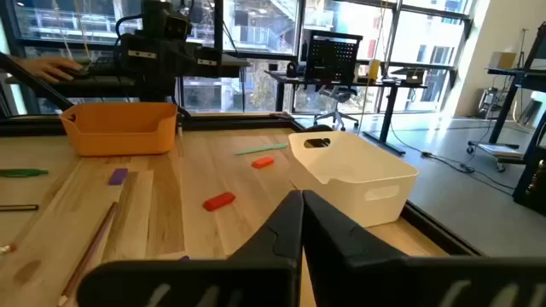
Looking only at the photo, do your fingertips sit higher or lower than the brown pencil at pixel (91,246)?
In the photo, the fingertips appear higher than the brown pencil at pixel (91,246).
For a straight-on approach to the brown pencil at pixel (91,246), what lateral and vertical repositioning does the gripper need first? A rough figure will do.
225mm left and 154mm down, then it's aligned.
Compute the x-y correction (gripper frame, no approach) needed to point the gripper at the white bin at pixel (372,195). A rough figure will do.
Move the gripper 114mm right and 124mm down.
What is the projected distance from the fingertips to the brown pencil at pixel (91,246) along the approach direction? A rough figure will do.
162mm forward.
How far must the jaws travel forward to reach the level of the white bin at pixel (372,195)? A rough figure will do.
226mm ahead.
